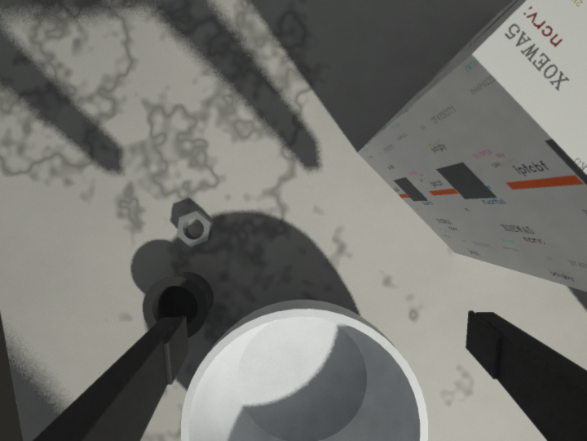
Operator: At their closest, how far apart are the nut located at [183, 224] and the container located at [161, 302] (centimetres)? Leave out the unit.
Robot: 1.4
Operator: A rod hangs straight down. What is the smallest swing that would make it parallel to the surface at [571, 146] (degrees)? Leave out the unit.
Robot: 90
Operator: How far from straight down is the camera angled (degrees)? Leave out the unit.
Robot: 2
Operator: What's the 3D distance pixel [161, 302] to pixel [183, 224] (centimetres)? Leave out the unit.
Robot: 4.1
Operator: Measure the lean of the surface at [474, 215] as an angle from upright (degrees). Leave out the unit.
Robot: 0
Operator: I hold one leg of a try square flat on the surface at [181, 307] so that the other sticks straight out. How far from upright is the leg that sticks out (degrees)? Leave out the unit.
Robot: 0
